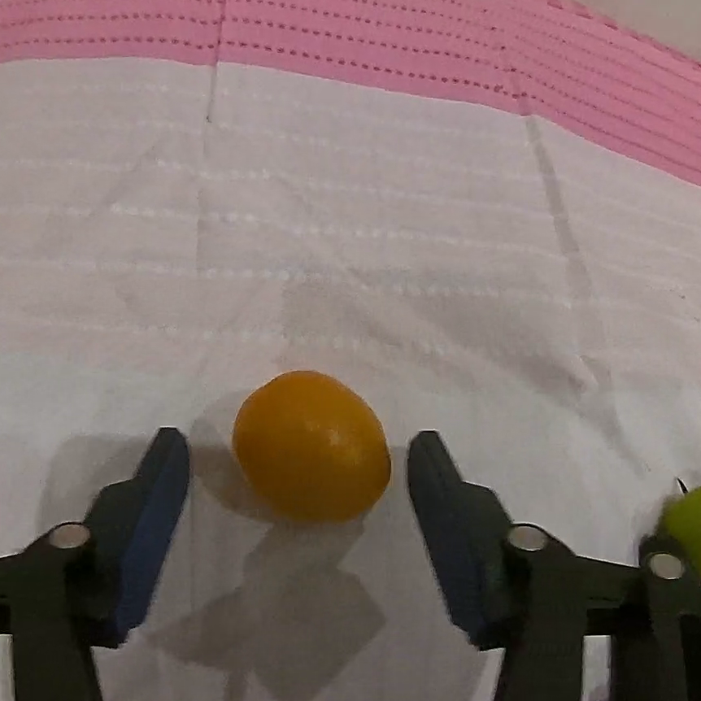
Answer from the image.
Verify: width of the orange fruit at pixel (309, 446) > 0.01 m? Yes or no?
Yes.
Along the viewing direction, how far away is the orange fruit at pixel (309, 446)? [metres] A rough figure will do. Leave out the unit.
0.10
